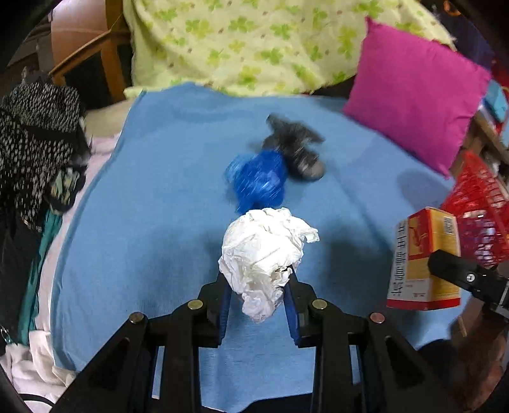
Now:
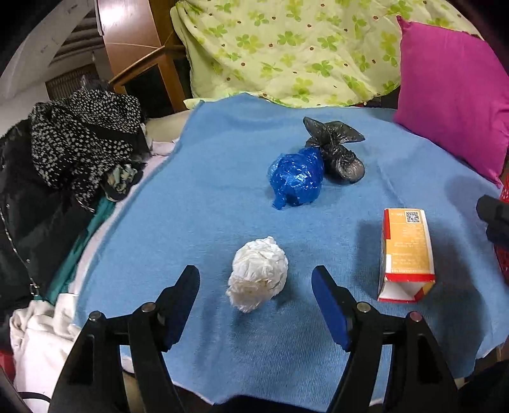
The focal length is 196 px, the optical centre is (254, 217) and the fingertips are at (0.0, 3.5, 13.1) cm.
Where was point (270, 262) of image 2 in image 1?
[260, 268]
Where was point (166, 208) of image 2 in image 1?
[120, 220]
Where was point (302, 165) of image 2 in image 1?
[270, 172]
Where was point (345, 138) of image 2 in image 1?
[307, 139]
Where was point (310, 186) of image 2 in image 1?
[278, 192]
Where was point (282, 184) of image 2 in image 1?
[249, 192]
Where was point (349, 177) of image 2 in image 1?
[310, 177]
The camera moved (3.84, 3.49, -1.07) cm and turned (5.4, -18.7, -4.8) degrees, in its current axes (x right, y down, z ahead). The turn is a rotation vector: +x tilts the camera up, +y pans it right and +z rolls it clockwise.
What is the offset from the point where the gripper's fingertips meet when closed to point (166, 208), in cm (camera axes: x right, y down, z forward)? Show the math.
Match in image 1: (120, 220)
Lens distortion: too large to triangulate
Depth by eye ~ 33.7 cm
Right of the camera ~ -16.3 cm
Down from the camera ~ -1.8 cm
From the fingertips = (right, down, depth) - fingertips = (-16.3, -1.8, 33.7) - (0.0, 3.5, 13.1) = (-16.3, -5.3, 20.6) cm
Between the fingers? no
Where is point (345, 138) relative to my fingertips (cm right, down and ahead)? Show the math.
Match in image 1: (307, 139)
Lens distortion: too large to triangulate
Depth by eye ~ 26.7 cm
Right of the camera ~ 14.5 cm
Down from the camera ~ -12.6 cm
From the fingertips = (right, down, depth) - fingertips = (14.5, -12.6, 26.7) - (0.0, 3.5, 13.1) = (14.5, -16.1, 13.6) cm
Between the fingers? no
